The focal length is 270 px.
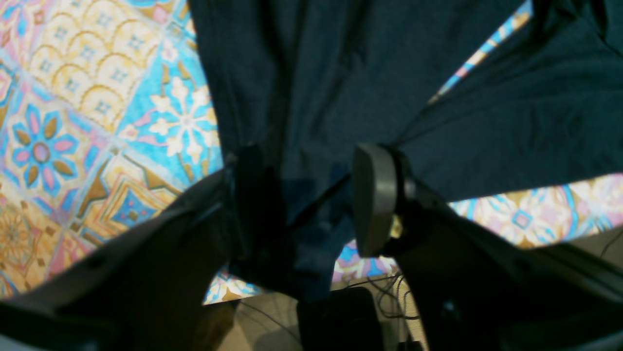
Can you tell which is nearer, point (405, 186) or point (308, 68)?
point (405, 186)

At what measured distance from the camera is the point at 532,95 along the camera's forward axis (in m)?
0.199

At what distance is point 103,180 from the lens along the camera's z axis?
211mm

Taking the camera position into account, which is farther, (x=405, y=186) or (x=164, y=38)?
(x=164, y=38)

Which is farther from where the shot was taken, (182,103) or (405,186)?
(182,103)

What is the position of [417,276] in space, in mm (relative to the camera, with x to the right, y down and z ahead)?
(33, 32, 87)

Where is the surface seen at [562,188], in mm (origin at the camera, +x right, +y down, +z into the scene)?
(197, 8, 210)

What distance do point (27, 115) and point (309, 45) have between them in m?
0.231

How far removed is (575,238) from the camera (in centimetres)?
21.4

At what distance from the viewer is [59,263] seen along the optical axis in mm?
221

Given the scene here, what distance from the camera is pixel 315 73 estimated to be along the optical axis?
19.8 centimetres

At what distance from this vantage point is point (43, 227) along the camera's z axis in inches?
8.59

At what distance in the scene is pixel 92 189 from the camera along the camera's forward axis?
0.213 metres

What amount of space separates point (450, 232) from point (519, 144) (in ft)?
0.608

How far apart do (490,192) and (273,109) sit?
18.3 cm

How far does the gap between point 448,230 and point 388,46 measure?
6.56 inches

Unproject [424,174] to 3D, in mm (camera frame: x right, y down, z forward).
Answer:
(85, -3, 208)

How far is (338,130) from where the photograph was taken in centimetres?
20.4

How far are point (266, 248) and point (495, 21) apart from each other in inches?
9.67

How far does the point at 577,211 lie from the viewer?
0.211 metres

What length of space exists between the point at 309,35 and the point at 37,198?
25.8 centimetres
